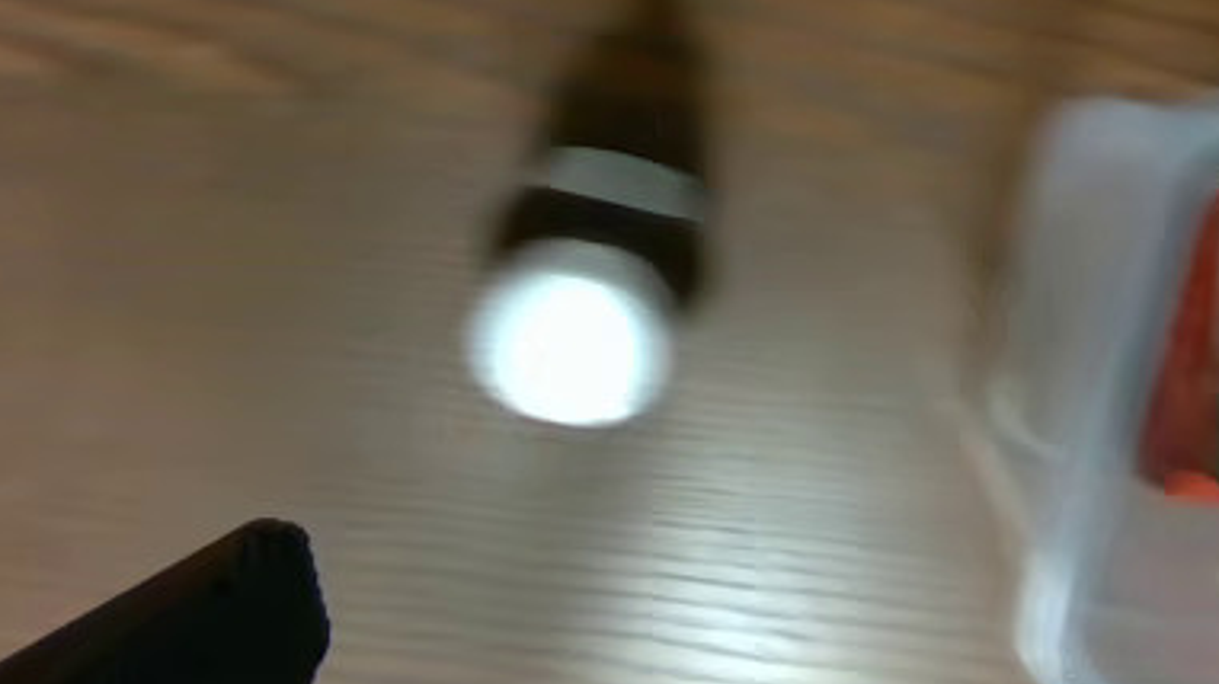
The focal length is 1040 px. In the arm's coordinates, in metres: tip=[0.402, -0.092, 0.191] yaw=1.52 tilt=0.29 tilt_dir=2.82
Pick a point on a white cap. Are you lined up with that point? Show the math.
White cap: pixel (567, 340)
Spot straight below the gripper: (700, 198)
Error right in the image ≈ -0.026 m
Error up in the image ≈ -0.005 m
Image right, in the arm's axes = (cos(yaw), sin(yaw)) = (cos(1.52), sin(1.52)) = (0.051, 0.999)
Image up, in the arm's axes = (-sin(yaw), cos(yaw)) = (-0.999, 0.051)
Move = error right · image right + error up · image up = -0.026 · (0.051, 0.999) + (-0.005) · (-0.999, 0.051) = (0.004, -0.026) m
Goal = tip + move = (0.402, -0.092) + (0.004, -0.026) = (0.406, -0.118) m
Distance to move = √(0.004² + (-0.026)²) = 0.026 m
Lined up (within 0.02 m)? 0.026 ≥ 0.02, so no
